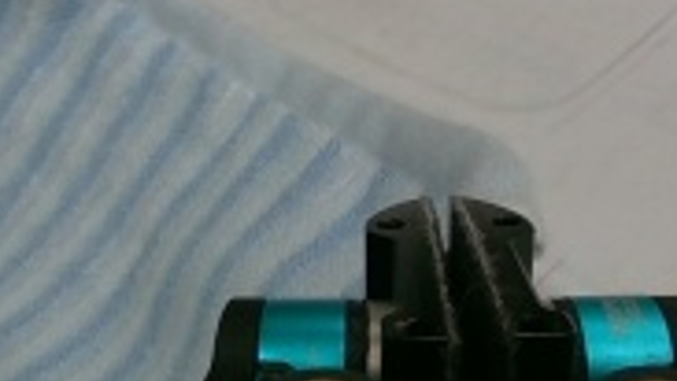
**Guess how far point 305,253 is from the lens. Use meters. Just the number.**
0.210

**Guess how far point 423,308 is from the lens. Use meters. Just the number.**
0.081

**Guess how far point 186,212 is from the lens. Use meters. Just the number.**
0.233

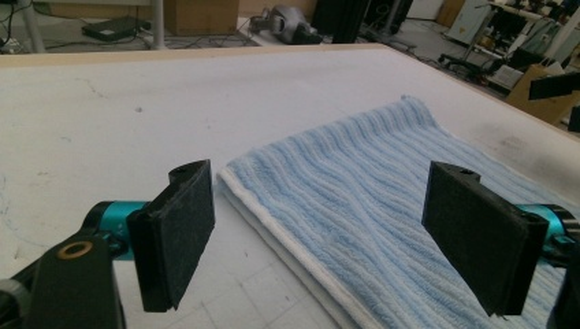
**Guess how far point 323,295 is from the lens. Use meters. Just the number.**
0.153

**Guess how far point 398,248 is from the lens. Use meters. Just the number.**
0.191

**Guess how far point 96,28 is from the lens. Use meters. Just the number.**
1.821

